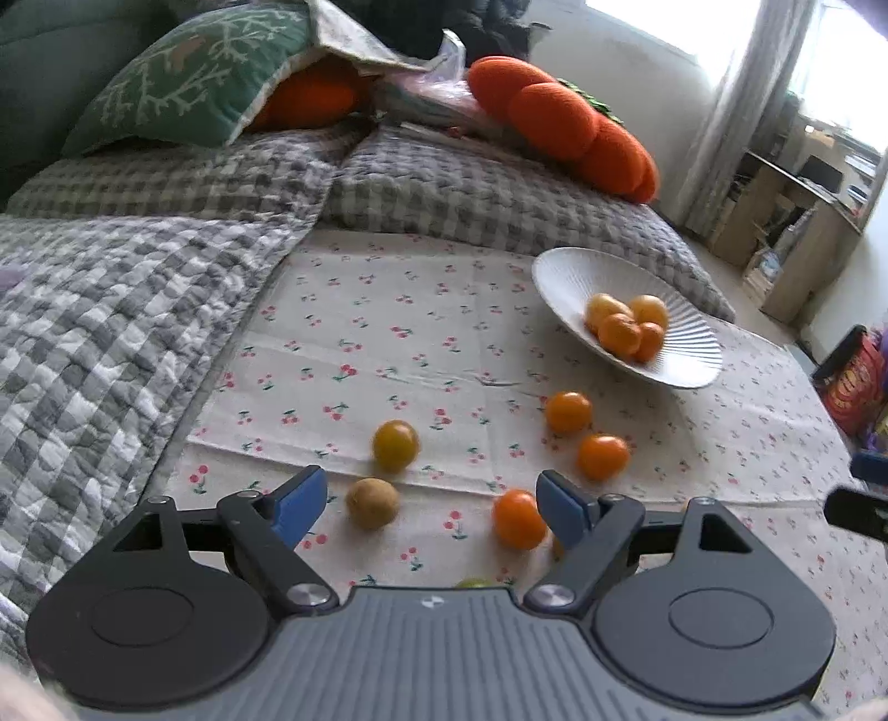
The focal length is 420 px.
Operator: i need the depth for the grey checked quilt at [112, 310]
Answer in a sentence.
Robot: Along the camera's viewing axis, the grey checked quilt at [112, 310] is 8.2 inches out.
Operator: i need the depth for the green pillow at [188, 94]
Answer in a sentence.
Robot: Along the camera's viewing axis, the green pillow at [188, 94] is 13.0 inches out.
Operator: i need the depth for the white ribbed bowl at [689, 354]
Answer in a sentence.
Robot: Along the camera's viewing axis, the white ribbed bowl at [689, 354] is 14.0 inches out.
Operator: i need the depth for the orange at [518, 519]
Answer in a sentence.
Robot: Along the camera's viewing axis, the orange at [518, 519] is 8.4 inches out.
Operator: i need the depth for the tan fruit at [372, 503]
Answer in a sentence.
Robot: Along the camera's viewing axis, the tan fruit at [372, 503] is 8.3 inches out.
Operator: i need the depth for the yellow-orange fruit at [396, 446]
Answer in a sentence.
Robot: Along the camera's viewing axis, the yellow-orange fruit at [396, 446] is 9.3 inches out.
